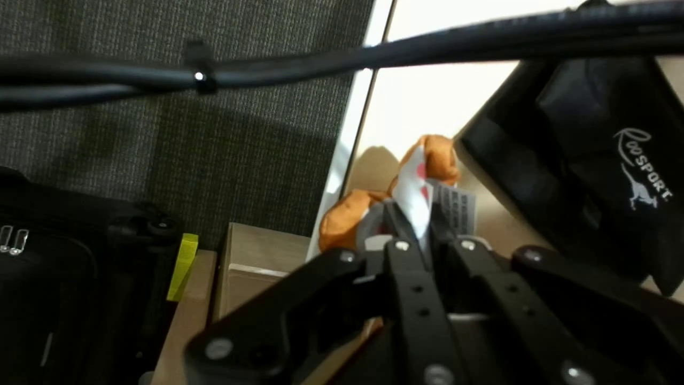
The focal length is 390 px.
Estimate depth: the point located at (339, 219). Answer: I'd say 16.3 centimeters.
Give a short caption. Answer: A robot gripper at work among bags and cardboard.
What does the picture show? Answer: A black gripper reaches toward a soft-looking orange and white item, with a black Roosport item to the right, a dark bag to the left and black cables across the top.
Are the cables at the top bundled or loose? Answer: They are bundled together with a tie.
Work out how far the point located at (433, 101) is from the camera's viewpoint. Answer: Maybe 20.2 centimeters.
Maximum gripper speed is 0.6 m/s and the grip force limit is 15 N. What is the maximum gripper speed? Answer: The maximum gripper speed is 0.6 m/s.
How far away does the point at (222, 344) sit from the point where this was shot? Answer: About 8.5 centimeters.
